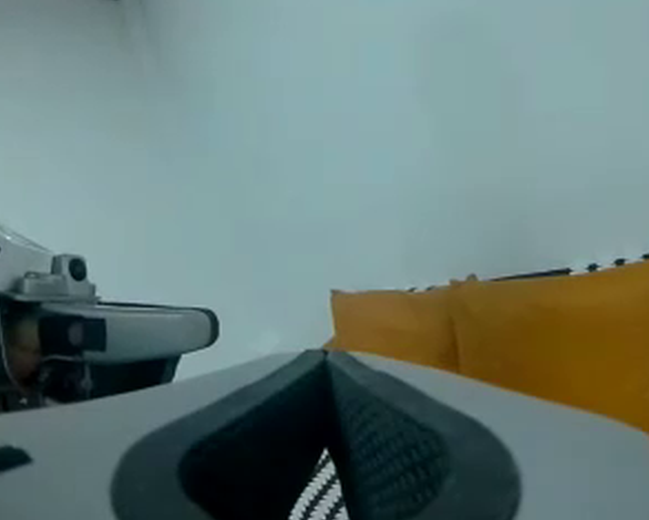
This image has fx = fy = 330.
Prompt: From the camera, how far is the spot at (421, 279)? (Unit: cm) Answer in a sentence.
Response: The camera is 106.2 centimeters from the spot at (421, 279).

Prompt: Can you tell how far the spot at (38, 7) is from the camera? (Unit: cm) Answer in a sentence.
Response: Its depth is about 115.2 centimeters.

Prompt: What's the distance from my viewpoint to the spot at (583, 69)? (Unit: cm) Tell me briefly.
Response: About 53.7 centimeters.

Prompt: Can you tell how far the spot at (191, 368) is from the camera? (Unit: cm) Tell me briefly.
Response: Around 172.7 centimeters.

